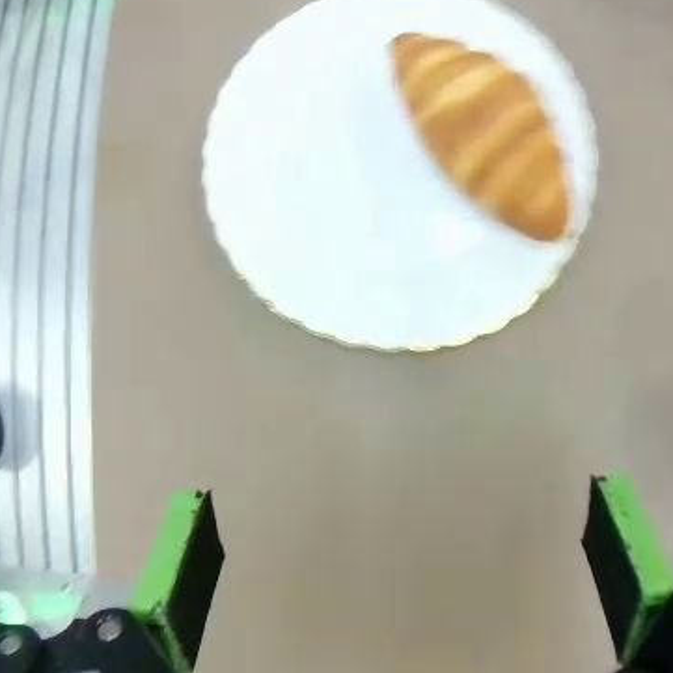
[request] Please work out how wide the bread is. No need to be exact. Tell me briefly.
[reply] Looks like 3 inches.
